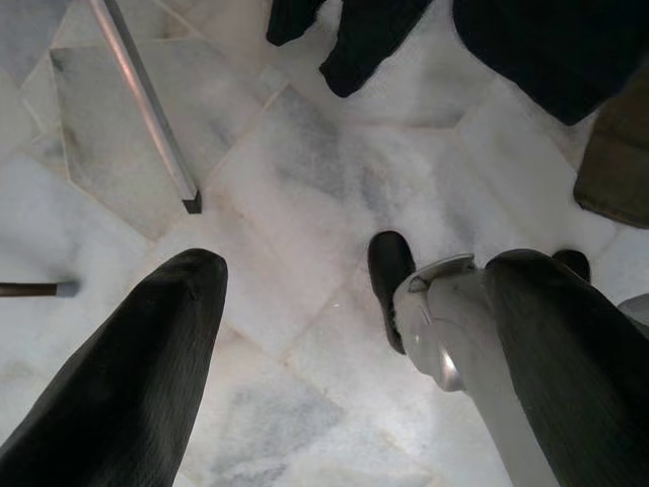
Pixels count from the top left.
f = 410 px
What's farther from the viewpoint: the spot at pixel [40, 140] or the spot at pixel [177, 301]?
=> The spot at pixel [40, 140] sits farther back.
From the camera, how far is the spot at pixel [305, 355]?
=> 63.7 cm, roughly.
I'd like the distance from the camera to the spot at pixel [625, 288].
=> Somewhere near 63.5 cm.
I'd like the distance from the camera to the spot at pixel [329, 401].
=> It's 63.9 cm away.
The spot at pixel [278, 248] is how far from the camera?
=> Roughly 63.3 cm.
